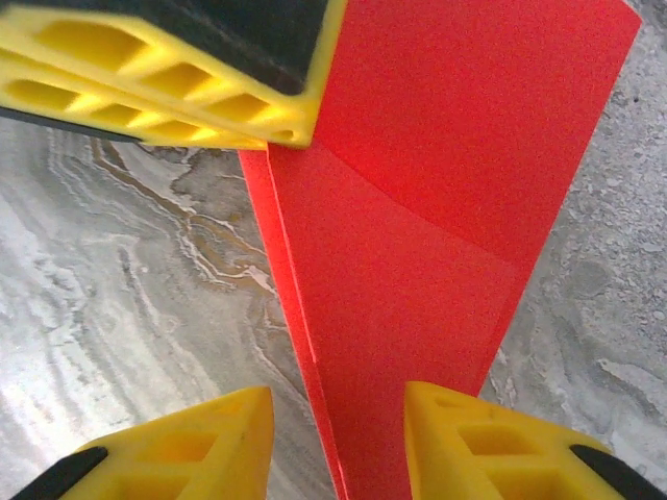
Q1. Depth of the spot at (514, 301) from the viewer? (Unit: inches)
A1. 4.6 inches.

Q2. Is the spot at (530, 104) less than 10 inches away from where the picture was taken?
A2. Yes.

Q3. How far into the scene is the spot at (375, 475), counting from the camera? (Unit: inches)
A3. 4.1 inches.

